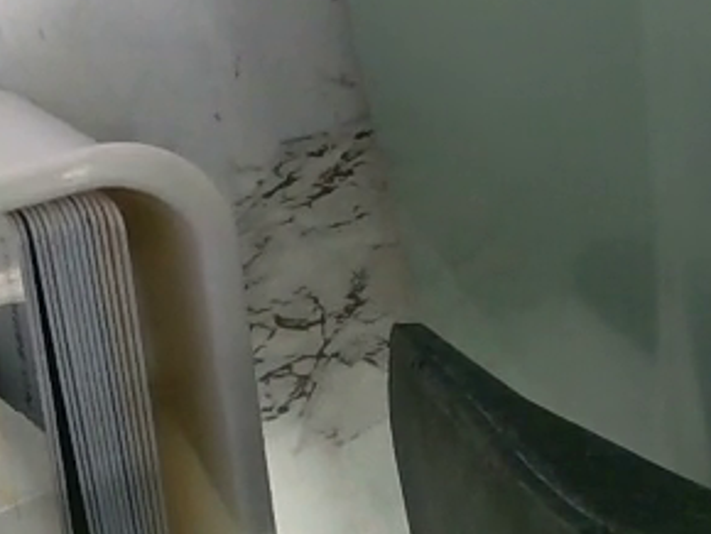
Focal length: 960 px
[request] Determine whether pixel [533, 123] is positioned farther from the camera than pixel [192, 128].
[reply] Nope.
[request] Determine whether pixel [459, 23] is positioned farther from the camera than pixel [290, 515].
[reply] Nope.
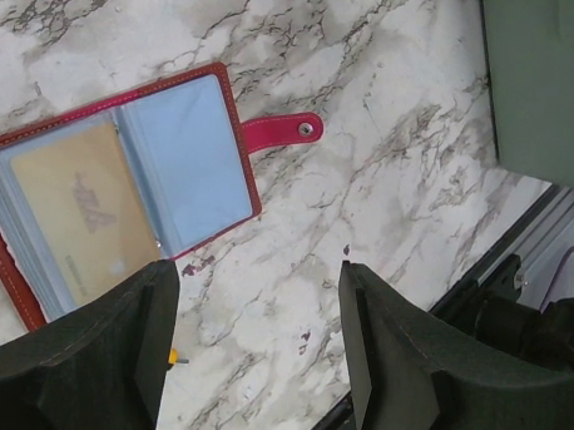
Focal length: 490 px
[request] Determine whether pixel [513, 230] is positioned farther from the camera than pixel [272, 20].
[reply] Yep.
[request] Determine whether pixel [322, 44] is positioned farther from the camera than pixel [342, 256].
[reply] Nope.
